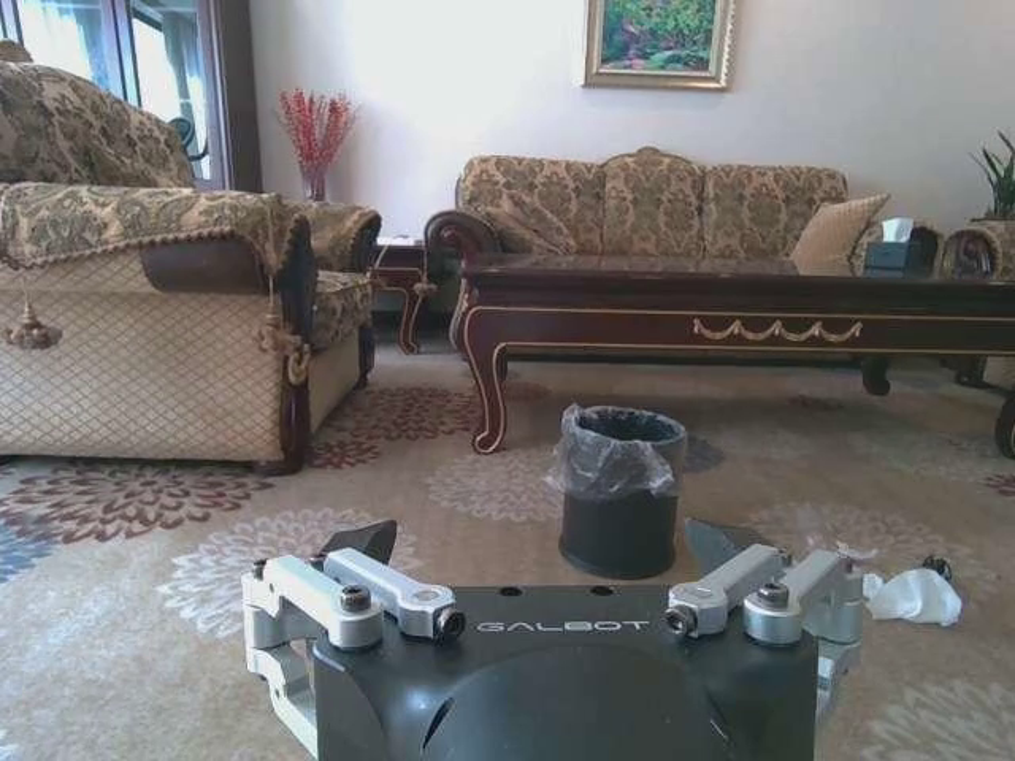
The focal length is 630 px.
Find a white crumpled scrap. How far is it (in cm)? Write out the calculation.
Position in the image: (915, 596)
Opposite edges: (910, 621), (914, 568)
Size in pixels = sqrt((914 - 910)^2 + (621 - 568)^2) = 53 px
Physical size ≈ 9.0 cm
Distance = focal length * physical size / size in pixels = 630 * 9.0 / 53 = 107.0 cm
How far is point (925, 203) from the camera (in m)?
3.543
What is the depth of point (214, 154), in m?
3.062
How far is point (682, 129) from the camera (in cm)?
345.4
